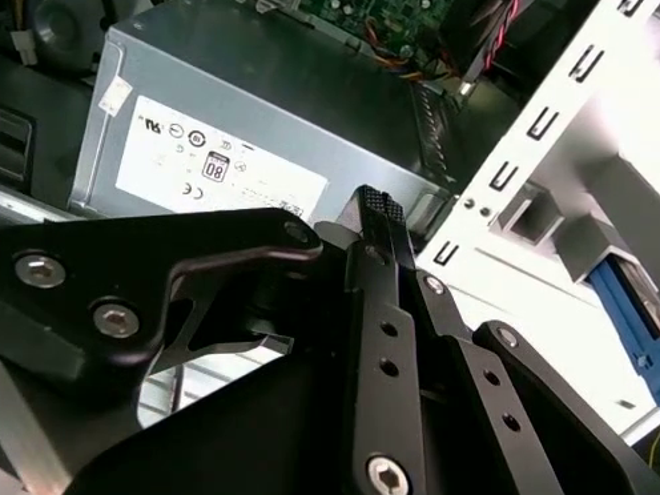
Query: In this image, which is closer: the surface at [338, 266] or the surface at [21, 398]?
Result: The surface at [21, 398].
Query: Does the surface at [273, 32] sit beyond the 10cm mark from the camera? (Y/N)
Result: Y.
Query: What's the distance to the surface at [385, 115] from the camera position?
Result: 24.5cm.
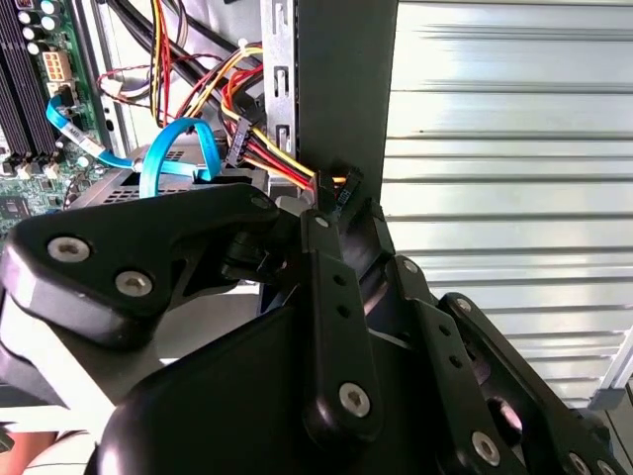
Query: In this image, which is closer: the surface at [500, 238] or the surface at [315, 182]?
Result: The surface at [315, 182].
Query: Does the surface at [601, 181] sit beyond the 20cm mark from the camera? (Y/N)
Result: Y.
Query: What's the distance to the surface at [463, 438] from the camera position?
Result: 6.7cm.
